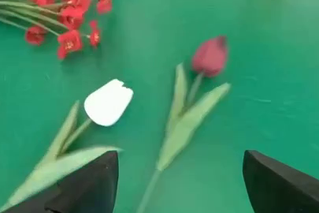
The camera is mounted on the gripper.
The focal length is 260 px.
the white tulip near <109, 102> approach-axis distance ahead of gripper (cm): 14.3
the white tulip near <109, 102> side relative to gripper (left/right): left
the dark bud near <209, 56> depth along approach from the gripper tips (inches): 7.2
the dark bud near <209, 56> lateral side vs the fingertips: right
